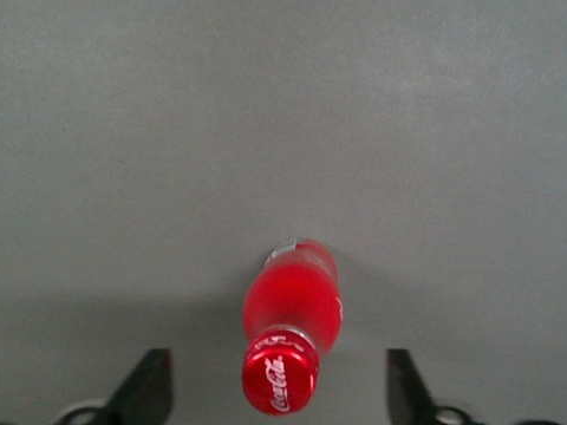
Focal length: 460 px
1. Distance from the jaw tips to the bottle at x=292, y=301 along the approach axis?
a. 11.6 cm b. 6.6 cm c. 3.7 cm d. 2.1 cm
b
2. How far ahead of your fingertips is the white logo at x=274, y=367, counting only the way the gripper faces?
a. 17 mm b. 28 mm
a
